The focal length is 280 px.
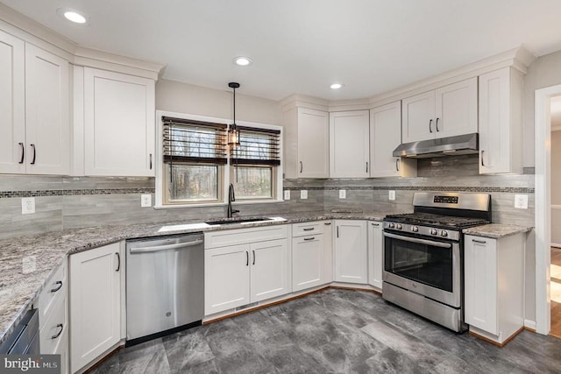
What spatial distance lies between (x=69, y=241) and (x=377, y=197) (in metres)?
3.49

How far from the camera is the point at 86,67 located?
235cm

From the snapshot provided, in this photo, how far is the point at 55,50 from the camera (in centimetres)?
211

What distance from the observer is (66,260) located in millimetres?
1770

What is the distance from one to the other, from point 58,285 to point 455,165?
3.63 m

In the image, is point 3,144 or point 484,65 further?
point 484,65

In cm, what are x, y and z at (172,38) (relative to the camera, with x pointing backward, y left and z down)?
(-218, 84, -116)

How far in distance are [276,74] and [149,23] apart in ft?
4.16

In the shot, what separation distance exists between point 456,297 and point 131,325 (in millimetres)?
2756

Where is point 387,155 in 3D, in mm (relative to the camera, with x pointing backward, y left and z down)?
(-3516, -1341, -397)

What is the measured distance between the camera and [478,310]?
7.72 ft

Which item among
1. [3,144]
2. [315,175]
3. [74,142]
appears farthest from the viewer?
[315,175]

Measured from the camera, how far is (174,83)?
10.0 ft

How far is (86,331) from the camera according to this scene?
1934 mm

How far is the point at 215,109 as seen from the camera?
331 cm

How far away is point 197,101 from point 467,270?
3.17 metres

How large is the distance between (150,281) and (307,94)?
2.71 meters

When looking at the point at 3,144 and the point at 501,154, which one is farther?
the point at 501,154

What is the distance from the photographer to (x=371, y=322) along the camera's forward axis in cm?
265

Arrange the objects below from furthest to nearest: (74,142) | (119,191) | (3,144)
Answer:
(119,191)
(74,142)
(3,144)

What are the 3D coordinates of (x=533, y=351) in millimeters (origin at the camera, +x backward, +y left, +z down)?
(-2191, -1985, 1293)

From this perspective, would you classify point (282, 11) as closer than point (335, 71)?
Yes

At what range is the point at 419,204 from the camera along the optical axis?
3359 millimetres
